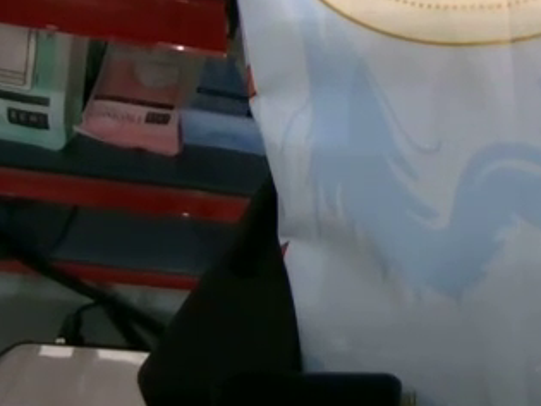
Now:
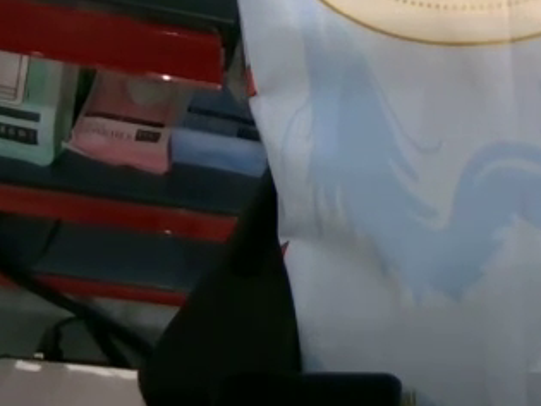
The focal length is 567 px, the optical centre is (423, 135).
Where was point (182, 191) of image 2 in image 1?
[195, 173]
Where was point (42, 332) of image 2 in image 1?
[63, 318]
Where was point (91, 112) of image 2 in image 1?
[101, 96]
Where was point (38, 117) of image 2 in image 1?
[48, 102]
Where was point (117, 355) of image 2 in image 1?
[138, 339]
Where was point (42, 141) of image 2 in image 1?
[53, 126]
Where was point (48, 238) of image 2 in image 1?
[66, 225]
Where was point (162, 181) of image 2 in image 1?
[174, 163]
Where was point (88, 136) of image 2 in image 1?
[98, 120]
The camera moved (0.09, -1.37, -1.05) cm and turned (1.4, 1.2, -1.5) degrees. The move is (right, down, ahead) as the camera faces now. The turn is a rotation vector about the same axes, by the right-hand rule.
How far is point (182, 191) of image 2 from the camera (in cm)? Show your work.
In image 1: (195, 173)
Lens distortion: small
With the camera's turn undone = (195, 173) rotated by (-1.4, -1.2, 1.5) degrees = (180, 181)
Shift in y = 181 - 191 = -10 px
Pixels from centre = 181 - 135 = 46 px
Depth = (focal length · move down - pixels from centre · move ahead) / shift = (567 · (-1.37) - 46 · (-1.05)) / (-10) = (-776.79 - (-48.3)) / (-10) = -728.49 / (-10) = 72.8 cm
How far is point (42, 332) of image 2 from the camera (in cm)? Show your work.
In image 1: (63, 318)
Lens distortion: small
With the camera's turn undone = (63, 318) rotated by (-1.4, -1.2, 1.5) degrees = (38, 326)
Shift in y = 326 - 332 = -6 px, too small to triangulate
Estimated depth ≈ 105.6 cm
